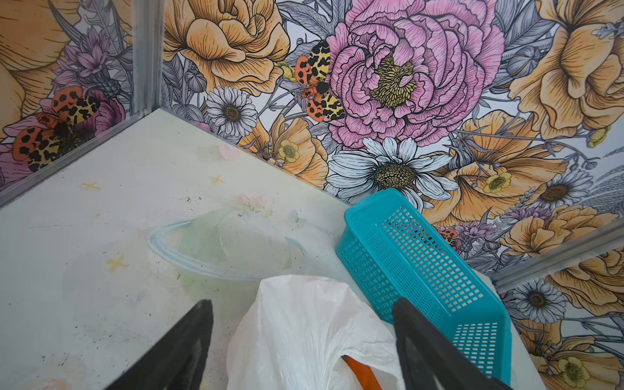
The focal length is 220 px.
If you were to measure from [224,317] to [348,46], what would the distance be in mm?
496

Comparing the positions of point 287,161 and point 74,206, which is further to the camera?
point 287,161

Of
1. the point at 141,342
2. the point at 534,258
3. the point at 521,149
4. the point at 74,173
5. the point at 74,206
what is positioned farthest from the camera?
the point at 534,258

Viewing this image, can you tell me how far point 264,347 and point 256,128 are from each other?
465 millimetres

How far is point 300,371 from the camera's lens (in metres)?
0.206

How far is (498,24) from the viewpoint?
0.385 m

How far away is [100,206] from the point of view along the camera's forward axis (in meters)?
0.337

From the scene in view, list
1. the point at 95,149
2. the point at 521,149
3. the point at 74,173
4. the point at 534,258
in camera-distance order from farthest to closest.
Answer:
the point at 534,258 → the point at 521,149 → the point at 95,149 → the point at 74,173

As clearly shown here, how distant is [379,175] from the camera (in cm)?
59.6

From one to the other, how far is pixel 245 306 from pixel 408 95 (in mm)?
495

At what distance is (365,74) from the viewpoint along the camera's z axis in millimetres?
458

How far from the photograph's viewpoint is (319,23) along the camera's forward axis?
0.418 meters

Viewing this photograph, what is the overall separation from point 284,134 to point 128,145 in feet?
1.070

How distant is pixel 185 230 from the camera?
374 millimetres

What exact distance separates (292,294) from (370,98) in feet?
1.356

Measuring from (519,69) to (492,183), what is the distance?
0.260 metres

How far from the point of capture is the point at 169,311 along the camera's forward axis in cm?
29.5

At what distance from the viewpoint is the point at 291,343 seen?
0.216 metres

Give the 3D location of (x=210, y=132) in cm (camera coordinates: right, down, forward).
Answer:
(-25.1, -13.9, 59.0)

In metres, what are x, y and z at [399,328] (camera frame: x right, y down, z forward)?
(0.037, 0.051, 0.085)

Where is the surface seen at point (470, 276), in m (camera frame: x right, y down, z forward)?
(0.385, 0.192, 0.506)

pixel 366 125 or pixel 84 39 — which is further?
pixel 366 125

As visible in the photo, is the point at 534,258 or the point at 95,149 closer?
the point at 95,149
